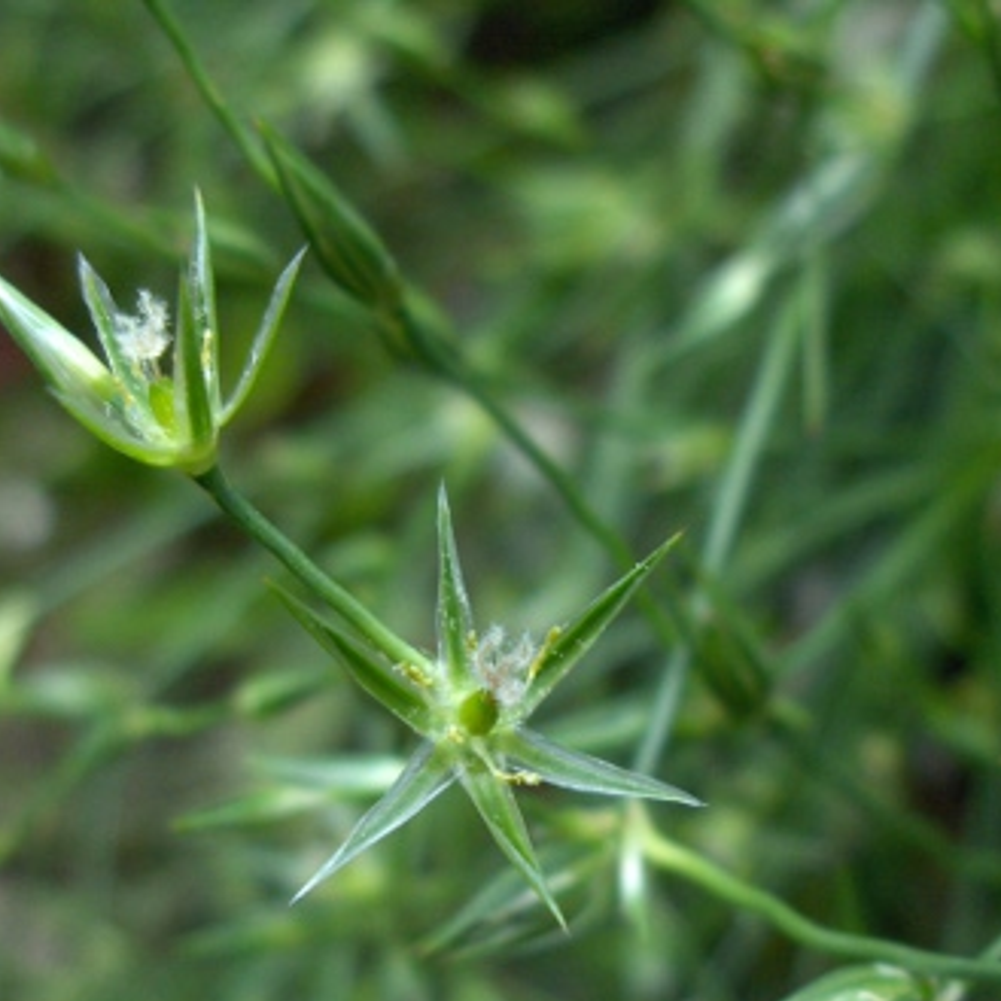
Operator: What's the range from the camera to the star-shaped bract at (482, 716)?
a: 11 cm
b: 4 cm
c: 7 cm
d: 3 cm
Robot: c
Operator: Tell me the distance from the viewpoint to the narrow leaf at (582, 771).
a: 14 cm
b: 7 cm
Robot: b
Operator: How far back from the lens is the green stem at (889, 950)?
a: 22 cm
b: 11 cm
c: 8 cm
d: 16 cm
Robot: c
